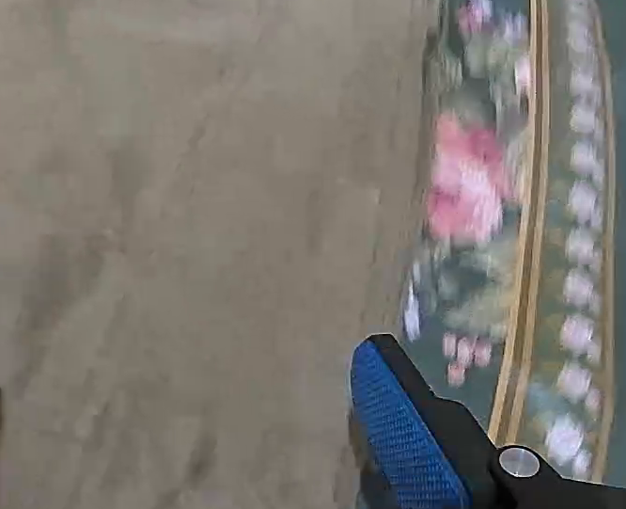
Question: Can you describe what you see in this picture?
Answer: I see a plain greyish-brown surface beside a green floral-patterned fabric with pink flowers and gold stripes, with a blue and black gripper finger in front.

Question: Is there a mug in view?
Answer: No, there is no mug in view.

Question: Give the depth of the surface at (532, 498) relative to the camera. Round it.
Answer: About 3 inches.

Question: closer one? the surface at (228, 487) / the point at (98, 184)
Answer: The surface at (228, 487).

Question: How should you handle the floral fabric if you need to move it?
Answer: Pinch it gently by an edge and lift slowly so it doesn't snag or tear.

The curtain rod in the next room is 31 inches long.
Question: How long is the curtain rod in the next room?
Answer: The curtain rod is 31 inches long.

